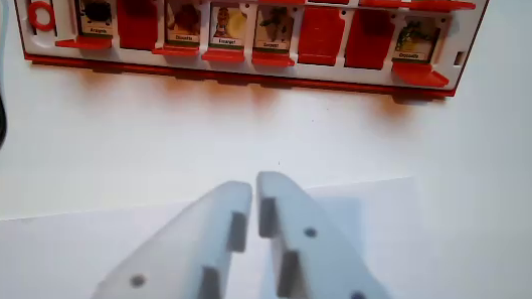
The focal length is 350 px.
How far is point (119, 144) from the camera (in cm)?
23.7
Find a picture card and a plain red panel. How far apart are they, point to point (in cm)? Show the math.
Picture card: at (94, 16), depth ≈ 24.0 cm
Plain red panel: at (137, 19), depth ≈ 23.8 cm
Difference across the image ≈ 3.0 cm
Depth difference = 24.0 − 23.8 = 0.2 cm
Total distance = √(difference across the image² + depth difference²) = √(3.0² + 0.2²) = 3.0 cm
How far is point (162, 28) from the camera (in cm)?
24.1
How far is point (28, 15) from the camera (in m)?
0.239
